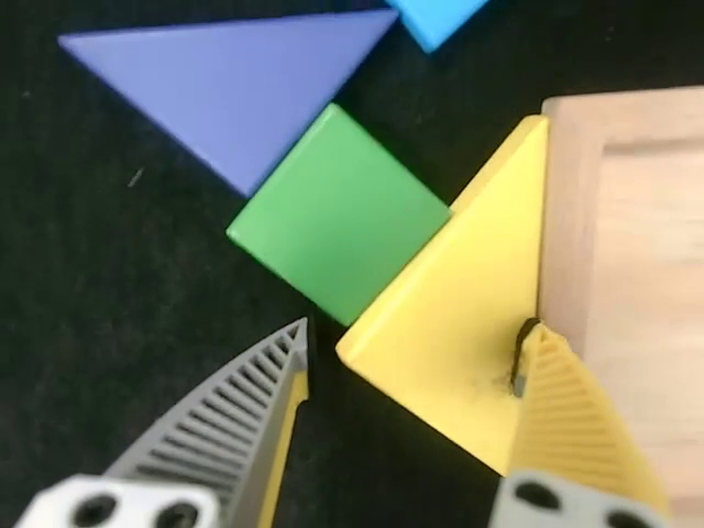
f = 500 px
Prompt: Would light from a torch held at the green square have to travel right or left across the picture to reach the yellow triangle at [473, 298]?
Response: right

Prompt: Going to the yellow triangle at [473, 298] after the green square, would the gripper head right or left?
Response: right

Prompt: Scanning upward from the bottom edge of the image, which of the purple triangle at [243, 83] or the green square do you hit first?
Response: the green square

